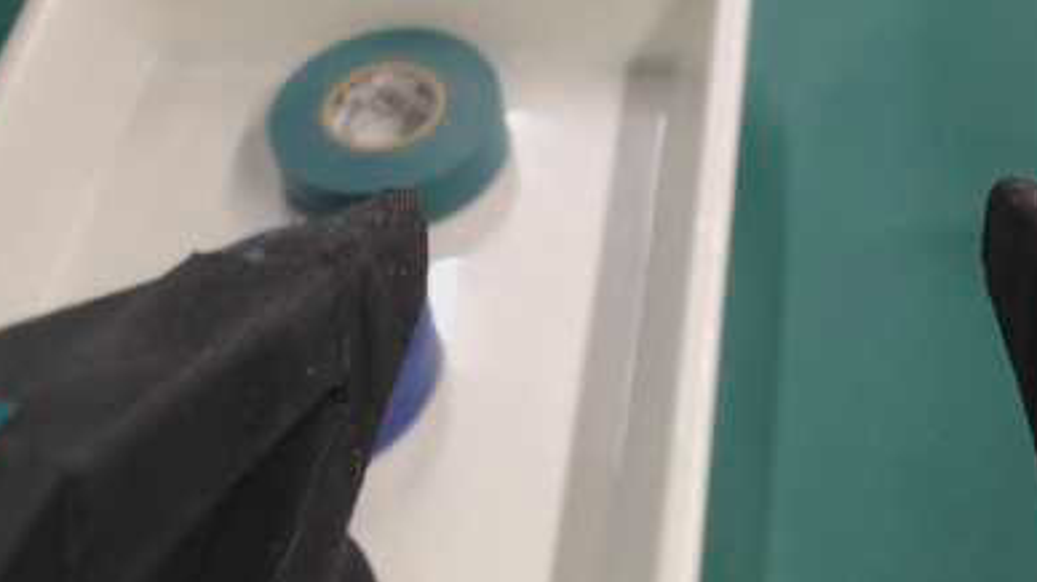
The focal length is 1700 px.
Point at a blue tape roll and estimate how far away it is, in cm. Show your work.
Position in the image: (391, 108)
Opposite edges: (271, 125), (503, 125)
Apparent size = 503 − 271 = 232 px
Physical size ≈ 6.9 cm
Depth = focal length × physical size ÷ apparent size = 1700 × 6.9 ÷ 232 = 50.6 cm
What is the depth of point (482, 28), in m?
0.547
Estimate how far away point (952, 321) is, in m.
0.470
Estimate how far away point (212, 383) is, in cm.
11.4
